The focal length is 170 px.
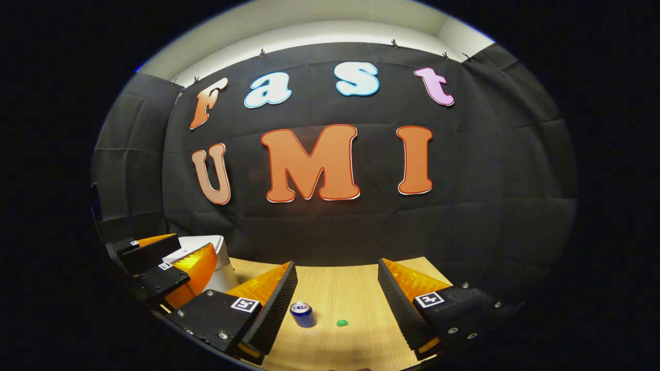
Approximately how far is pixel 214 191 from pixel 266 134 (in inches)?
14.73

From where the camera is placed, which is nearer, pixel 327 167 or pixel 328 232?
pixel 327 167

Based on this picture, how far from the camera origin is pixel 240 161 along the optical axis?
0.603 metres

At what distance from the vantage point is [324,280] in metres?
0.588

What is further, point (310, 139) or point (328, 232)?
point (328, 232)

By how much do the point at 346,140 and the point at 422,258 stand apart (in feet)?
2.368

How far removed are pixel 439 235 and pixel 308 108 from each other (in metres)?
0.863

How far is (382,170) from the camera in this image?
58.9 cm

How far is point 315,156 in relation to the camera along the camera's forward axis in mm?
581

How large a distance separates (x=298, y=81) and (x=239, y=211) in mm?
697

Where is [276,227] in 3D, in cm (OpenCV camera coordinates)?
(-22.4, 17.7, 64.5)

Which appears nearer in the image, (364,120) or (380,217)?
(364,120)

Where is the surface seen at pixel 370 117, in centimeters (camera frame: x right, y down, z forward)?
(15.6, -31.6, 56.5)

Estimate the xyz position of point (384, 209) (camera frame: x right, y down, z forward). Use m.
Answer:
(0.213, 0.088, 0.615)

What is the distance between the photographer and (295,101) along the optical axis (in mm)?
573

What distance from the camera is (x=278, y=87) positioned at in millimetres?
575

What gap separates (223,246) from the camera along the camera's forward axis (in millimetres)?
391

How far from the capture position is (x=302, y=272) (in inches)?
25.59

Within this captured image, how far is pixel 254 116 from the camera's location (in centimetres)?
58.3

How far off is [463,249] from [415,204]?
0.494 meters

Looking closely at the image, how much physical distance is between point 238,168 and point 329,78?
1.916 feet
